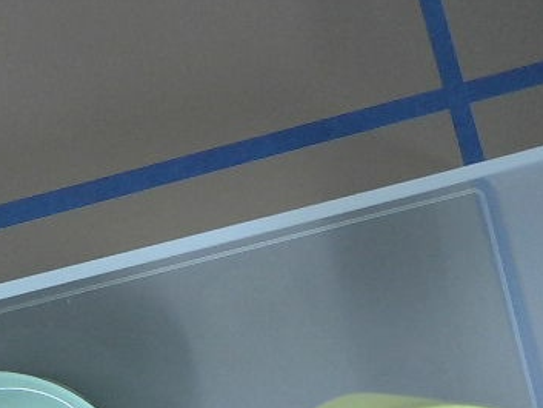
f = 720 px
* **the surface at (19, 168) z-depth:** 12 inches
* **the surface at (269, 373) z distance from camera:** 12 inches
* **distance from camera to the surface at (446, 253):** 13 inches
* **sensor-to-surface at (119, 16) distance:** 12 inches
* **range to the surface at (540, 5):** 13 inches
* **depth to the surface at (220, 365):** 12 inches
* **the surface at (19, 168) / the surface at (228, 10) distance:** 5 inches
